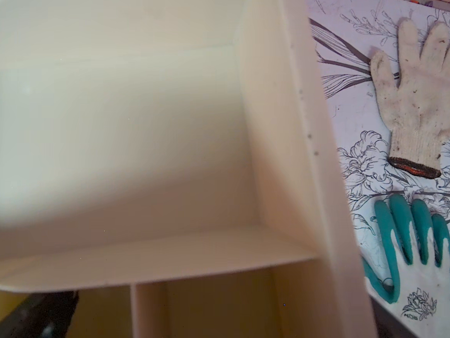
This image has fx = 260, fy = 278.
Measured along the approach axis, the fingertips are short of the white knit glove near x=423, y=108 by 28 cm.
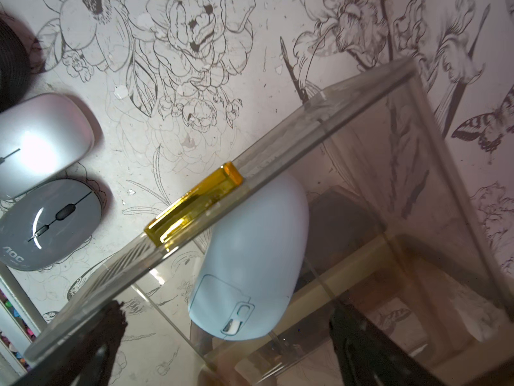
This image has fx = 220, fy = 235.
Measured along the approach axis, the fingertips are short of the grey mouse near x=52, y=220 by 10 cm.
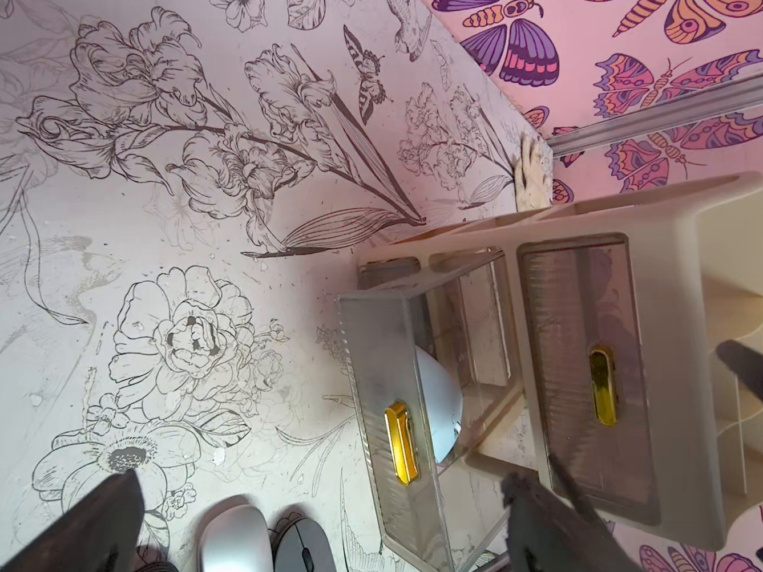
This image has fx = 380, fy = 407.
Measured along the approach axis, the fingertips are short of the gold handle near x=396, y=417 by 12 cm.
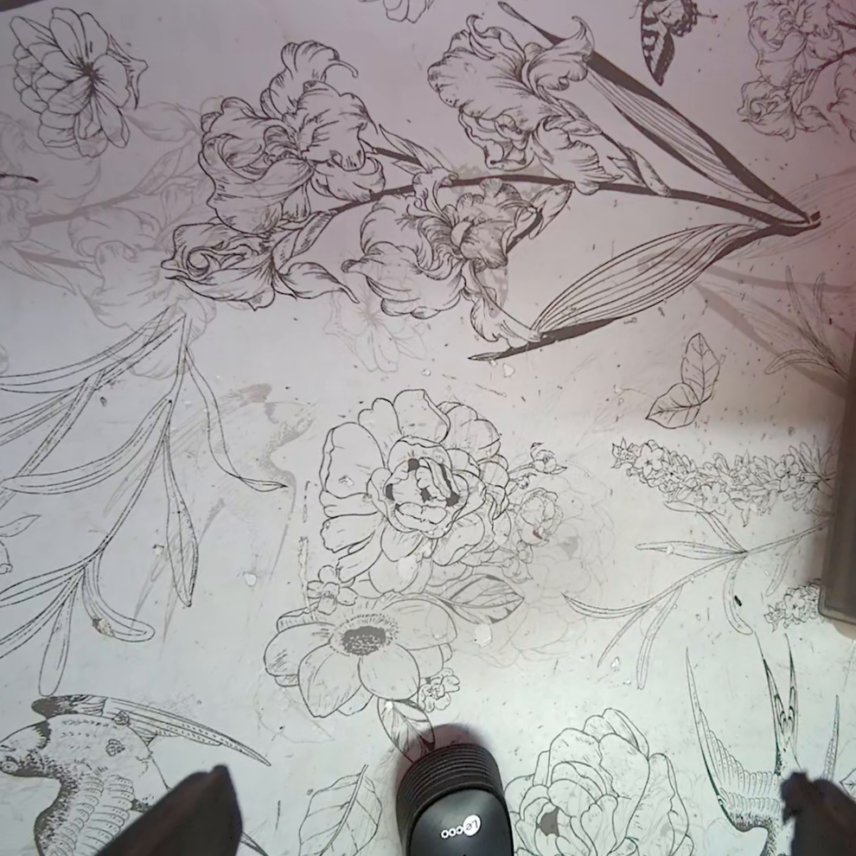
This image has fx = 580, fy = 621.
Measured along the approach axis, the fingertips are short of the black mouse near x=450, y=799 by 13 cm.
